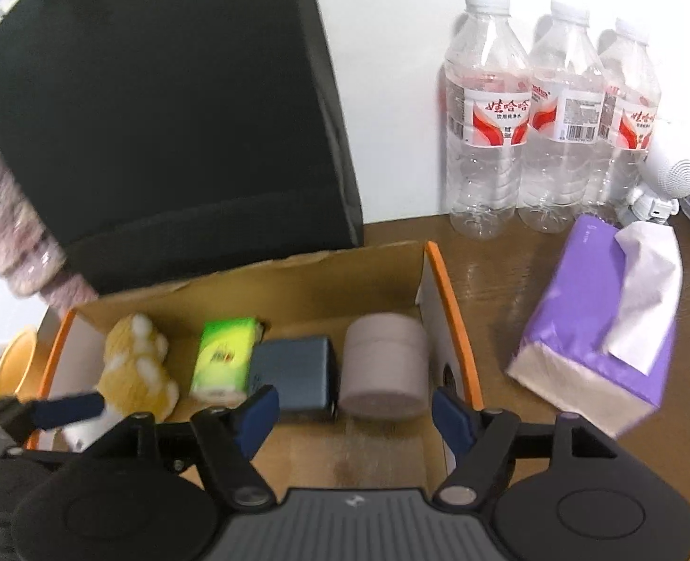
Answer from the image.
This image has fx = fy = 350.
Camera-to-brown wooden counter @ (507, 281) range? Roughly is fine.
28cm

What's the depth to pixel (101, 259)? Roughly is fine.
24cm

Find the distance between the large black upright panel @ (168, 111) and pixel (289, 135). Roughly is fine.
7cm

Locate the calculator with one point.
I can't see the calculator here.

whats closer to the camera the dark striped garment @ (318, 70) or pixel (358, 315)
I don't see a dark striped garment.

